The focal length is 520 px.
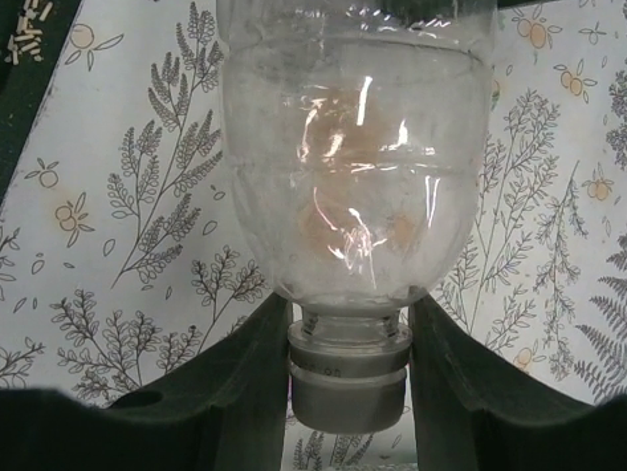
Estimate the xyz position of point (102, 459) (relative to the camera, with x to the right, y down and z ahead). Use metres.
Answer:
(-0.018, 0.019, 0.045)

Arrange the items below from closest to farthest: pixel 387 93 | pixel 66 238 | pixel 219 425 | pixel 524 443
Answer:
pixel 524 443
pixel 219 425
pixel 387 93
pixel 66 238

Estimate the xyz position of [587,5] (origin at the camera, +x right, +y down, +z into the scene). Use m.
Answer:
(0.153, -0.128, 0.276)

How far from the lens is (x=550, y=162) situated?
0.884 feet

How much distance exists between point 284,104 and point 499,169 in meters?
0.183

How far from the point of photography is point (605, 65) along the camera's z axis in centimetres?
28.3

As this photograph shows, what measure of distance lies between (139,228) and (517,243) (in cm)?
18.2

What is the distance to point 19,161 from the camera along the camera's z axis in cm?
18.6

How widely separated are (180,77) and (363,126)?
0.124 m

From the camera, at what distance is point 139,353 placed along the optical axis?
0.201 meters

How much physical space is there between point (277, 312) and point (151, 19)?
5.30 inches

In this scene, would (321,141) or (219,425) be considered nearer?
(219,425)

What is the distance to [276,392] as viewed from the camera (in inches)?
4.35

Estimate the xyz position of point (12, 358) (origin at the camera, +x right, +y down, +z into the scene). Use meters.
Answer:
(-0.103, 0.042, 0.187)

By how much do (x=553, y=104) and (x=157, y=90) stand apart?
200 mm

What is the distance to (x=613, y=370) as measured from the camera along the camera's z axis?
0.291 m

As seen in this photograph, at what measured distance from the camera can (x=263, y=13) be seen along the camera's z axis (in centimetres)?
10.6

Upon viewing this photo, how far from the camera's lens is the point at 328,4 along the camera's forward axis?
101 millimetres

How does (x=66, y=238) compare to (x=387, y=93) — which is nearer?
(x=387, y=93)

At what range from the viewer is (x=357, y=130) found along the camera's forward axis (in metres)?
0.102

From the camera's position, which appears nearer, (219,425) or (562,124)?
(219,425)

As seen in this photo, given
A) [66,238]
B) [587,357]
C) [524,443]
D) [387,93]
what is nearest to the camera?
[524,443]

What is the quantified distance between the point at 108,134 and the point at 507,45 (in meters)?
0.193
